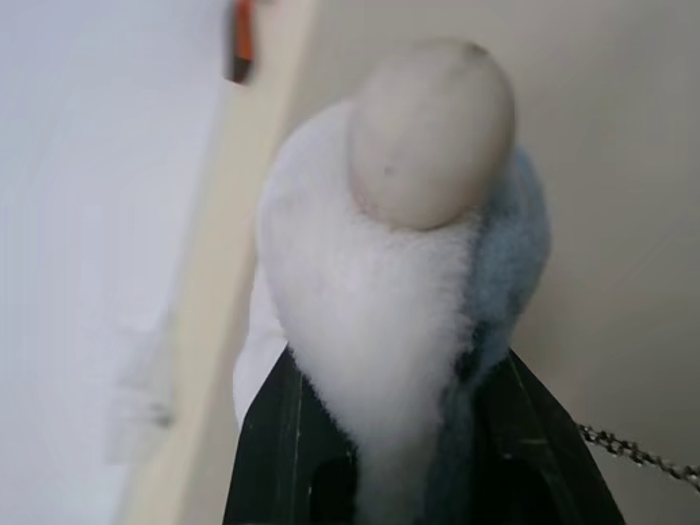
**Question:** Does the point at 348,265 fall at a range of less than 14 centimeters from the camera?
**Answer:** Yes.

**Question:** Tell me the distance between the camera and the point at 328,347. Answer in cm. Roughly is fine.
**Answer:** 6 centimeters.

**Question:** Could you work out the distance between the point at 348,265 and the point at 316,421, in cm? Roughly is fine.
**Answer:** 2 centimeters.

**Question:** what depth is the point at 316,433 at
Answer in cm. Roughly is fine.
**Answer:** 6 centimeters.

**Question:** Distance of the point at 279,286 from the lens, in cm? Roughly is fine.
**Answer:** 7 centimeters.

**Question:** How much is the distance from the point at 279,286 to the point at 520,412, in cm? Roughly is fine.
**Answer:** 3 centimeters.

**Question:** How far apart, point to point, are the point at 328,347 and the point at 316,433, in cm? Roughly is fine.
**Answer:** 1 centimeter.

